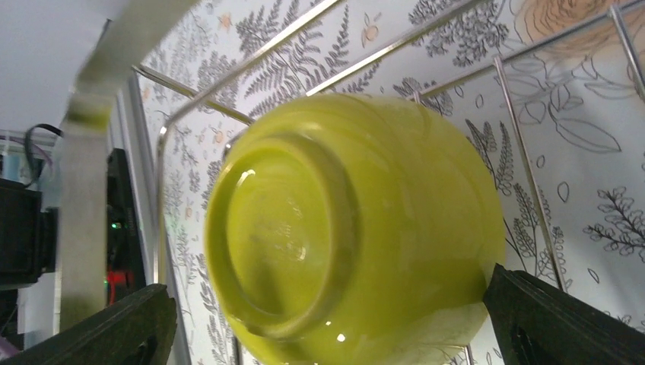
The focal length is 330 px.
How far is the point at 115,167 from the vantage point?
36.5 cm

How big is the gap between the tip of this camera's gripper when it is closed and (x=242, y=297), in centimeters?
2.7

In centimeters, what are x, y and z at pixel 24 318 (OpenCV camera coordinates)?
(-57.3, 25.6, 62.0)

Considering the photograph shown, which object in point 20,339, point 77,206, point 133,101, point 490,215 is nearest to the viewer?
point 490,215

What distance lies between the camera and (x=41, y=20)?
429 mm

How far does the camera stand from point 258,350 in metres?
0.09

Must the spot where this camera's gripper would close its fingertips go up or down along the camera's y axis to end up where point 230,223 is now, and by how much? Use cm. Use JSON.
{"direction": "up", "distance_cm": 2.1}

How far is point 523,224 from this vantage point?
12.3cm

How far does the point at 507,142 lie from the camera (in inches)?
5.06

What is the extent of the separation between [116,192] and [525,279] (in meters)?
0.39

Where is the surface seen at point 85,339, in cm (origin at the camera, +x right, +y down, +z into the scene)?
(-4.5, 2.9, 6.1)

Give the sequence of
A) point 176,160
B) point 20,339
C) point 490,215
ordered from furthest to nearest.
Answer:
point 20,339 → point 176,160 → point 490,215

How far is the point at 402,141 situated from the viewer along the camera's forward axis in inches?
3.42

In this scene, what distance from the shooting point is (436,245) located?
86 mm

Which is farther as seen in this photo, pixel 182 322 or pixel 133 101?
pixel 133 101

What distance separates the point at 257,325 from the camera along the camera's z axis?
0.09m

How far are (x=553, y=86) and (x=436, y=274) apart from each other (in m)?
0.09

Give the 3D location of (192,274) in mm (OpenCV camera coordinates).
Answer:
(-108, 73, 268)

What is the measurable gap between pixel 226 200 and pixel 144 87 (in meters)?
0.33

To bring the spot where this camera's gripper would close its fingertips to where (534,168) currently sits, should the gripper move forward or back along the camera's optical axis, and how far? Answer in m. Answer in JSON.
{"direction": "forward", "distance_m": 0.027}

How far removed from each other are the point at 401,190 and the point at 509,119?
77 millimetres

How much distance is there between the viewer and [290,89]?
211 mm

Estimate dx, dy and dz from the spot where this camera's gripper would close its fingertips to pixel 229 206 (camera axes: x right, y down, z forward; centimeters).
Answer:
(-3.3, -2.7, 1.2)

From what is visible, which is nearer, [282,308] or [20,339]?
[282,308]

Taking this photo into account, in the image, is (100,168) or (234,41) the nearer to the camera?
(100,168)

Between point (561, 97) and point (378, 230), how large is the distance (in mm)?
94
